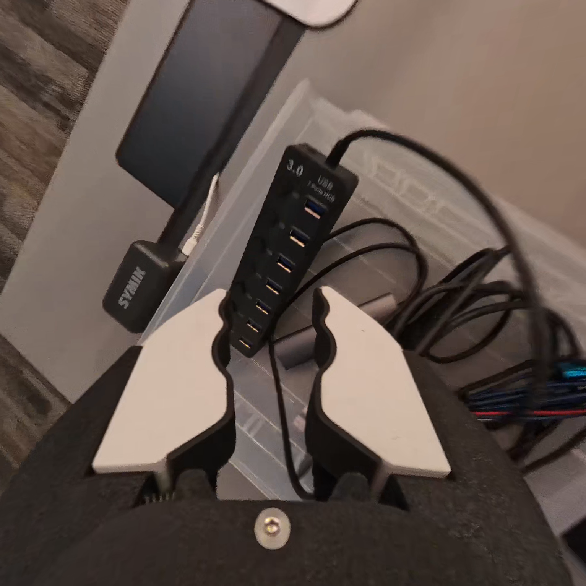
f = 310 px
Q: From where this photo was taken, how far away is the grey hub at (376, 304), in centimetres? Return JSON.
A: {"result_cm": 25.3}
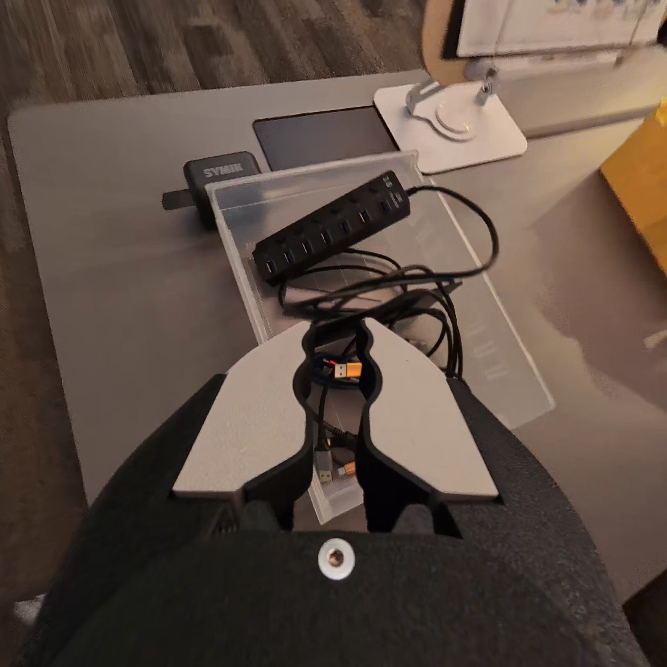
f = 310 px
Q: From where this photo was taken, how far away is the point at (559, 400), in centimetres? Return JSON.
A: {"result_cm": 36.5}
